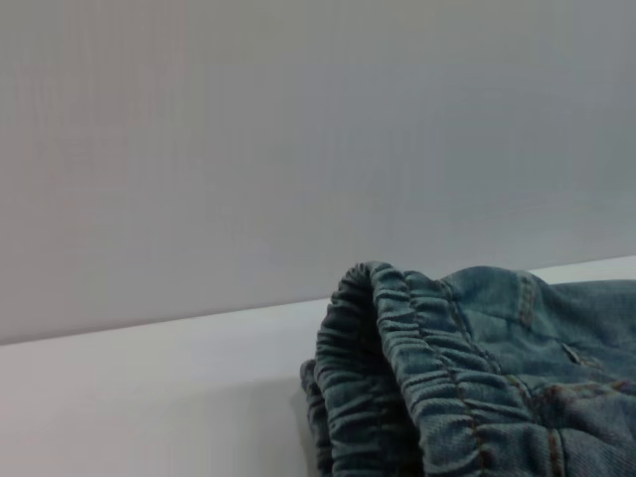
Prompt: What's the depth of pixel x=619, y=127 in this frame? Round it.
Response: 0.39 m

Prompt: From this vantage point, how far off is pixel x=305, y=223? Round it.
Response: 0.35 m

Prompt: Depth of pixel x=203, y=245 from the viewer? Round it.
Response: 0.33 m

Prompt: For this image, determine the depth of pixel x=332, y=24. Round it.
Response: 0.29 m

Prompt: How far back from the lens is pixel x=440, y=80? Round it.
Response: 0.33 m

